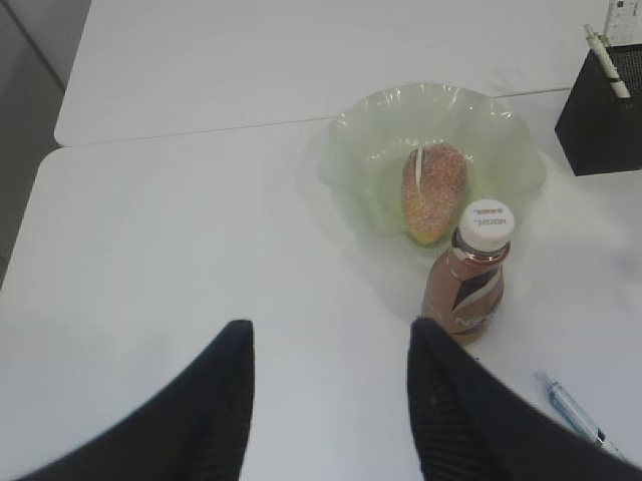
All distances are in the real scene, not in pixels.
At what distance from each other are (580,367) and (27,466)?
18.28 inches

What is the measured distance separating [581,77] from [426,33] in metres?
0.246

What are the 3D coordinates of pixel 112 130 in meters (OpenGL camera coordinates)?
(-0.264, 0.118, -0.626)

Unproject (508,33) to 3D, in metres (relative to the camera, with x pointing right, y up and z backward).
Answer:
(0.250, 0.257, -0.668)

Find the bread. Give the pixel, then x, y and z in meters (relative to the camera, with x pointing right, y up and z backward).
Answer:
[432, 190], at (0.103, 0.031, -0.460)

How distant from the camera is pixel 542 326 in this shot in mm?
438

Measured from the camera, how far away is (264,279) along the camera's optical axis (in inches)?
19.16

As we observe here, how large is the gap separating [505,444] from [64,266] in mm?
534

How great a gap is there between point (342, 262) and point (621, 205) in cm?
28.7

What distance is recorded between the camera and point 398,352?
434 millimetres

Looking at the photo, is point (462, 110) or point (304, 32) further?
point (304, 32)

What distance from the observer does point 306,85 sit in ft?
2.111

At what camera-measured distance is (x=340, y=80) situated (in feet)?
2.109

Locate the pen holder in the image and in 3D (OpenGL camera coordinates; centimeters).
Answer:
[602,110], at (26.5, 10.8, -47.0)

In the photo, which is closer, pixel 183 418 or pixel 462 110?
pixel 183 418

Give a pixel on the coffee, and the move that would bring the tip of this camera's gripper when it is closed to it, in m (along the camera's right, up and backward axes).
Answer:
(470, 271), offset (0.099, 0.000, -0.217)

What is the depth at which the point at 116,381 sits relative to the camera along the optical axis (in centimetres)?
44.2

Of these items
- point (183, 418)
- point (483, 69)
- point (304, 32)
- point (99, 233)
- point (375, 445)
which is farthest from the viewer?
point (304, 32)

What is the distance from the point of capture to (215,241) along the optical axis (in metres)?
0.518

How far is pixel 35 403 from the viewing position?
437 millimetres

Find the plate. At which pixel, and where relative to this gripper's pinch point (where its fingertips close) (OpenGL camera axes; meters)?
(382,139), offset (0.066, 0.128, -0.435)
